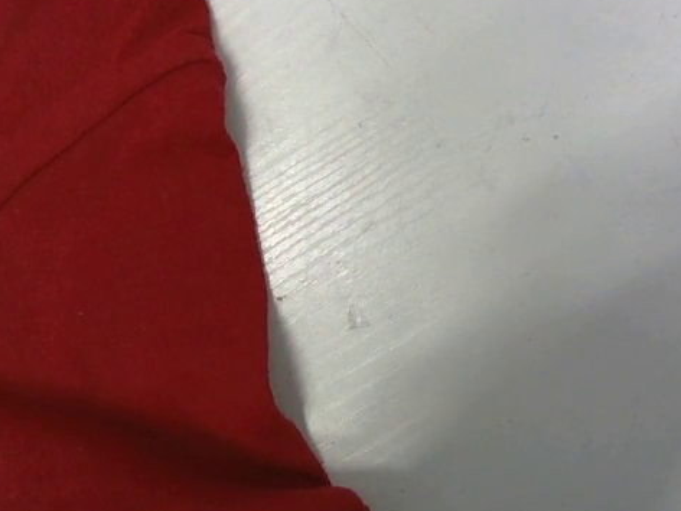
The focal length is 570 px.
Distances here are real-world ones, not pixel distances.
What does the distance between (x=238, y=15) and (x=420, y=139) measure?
5.0 cm

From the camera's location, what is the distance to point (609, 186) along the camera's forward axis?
0.122 m

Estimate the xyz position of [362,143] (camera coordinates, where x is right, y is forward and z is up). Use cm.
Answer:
(0.5, 12.9, 2.5)

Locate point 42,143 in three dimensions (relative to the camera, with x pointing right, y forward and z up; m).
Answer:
(-0.075, 0.143, 0.028)

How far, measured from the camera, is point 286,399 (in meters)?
0.136

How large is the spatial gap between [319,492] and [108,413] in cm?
5.7

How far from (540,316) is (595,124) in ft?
0.140

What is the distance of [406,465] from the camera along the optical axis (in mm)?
133

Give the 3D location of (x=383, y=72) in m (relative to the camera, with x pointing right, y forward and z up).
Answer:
(0.009, 0.127, 0.040)

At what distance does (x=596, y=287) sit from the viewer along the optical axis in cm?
12.4

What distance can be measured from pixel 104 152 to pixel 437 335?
0.092 m

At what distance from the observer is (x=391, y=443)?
0.438 ft

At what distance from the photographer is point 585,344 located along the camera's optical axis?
0.125 meters

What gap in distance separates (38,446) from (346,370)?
83 mm

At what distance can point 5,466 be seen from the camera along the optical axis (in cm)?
14.3

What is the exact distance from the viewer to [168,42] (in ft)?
0.442

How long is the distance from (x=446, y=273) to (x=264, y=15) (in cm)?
7.1

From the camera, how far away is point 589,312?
125mm
